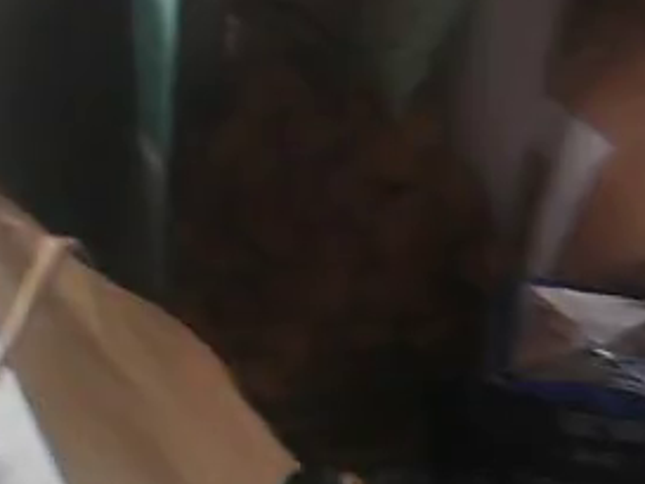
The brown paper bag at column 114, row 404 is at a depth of 265 millimeters.
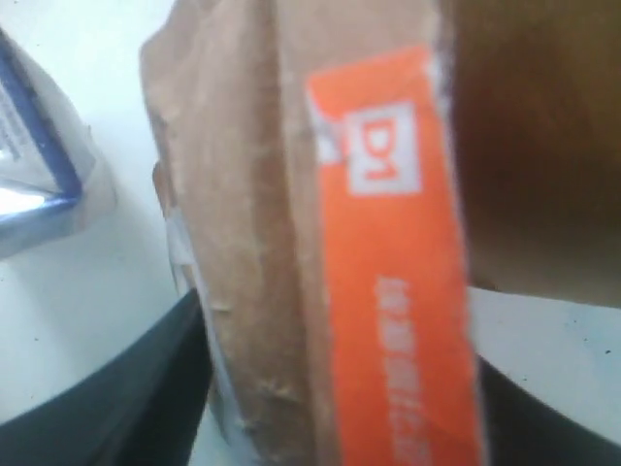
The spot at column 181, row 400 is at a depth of 94 millimeters.
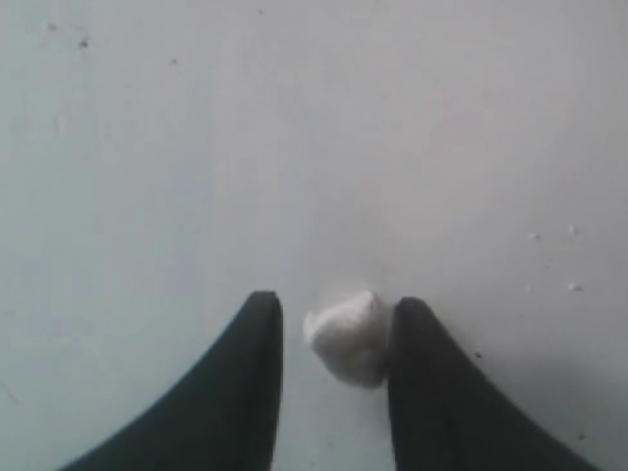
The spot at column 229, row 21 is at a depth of 128 millimeters.
